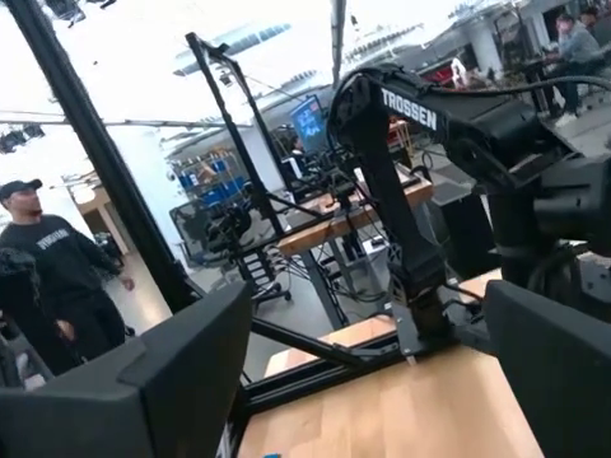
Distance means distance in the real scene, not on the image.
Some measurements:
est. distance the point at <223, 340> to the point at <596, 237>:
33 centimeters.
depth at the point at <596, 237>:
30 centimeters.
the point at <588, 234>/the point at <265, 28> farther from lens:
The point at <265, 28>.
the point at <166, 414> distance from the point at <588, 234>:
35 centimeters.
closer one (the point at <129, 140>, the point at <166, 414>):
The point at <166, 414>.
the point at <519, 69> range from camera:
479 centimeters.
